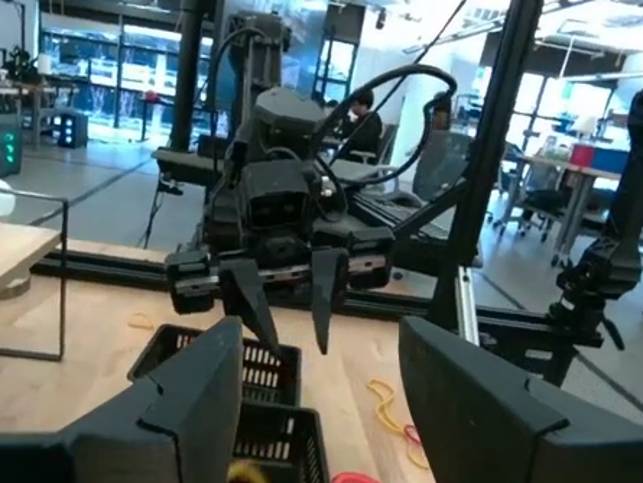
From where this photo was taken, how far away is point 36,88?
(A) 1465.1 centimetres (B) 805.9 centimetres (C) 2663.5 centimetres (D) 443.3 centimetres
D
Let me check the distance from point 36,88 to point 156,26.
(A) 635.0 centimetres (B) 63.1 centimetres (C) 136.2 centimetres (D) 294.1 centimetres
C
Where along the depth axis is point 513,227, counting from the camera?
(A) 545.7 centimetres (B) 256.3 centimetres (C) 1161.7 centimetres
A
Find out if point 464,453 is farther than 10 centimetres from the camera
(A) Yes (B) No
B
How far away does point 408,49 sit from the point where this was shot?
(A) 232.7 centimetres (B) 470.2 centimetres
B
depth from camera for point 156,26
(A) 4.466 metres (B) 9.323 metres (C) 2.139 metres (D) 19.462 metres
A
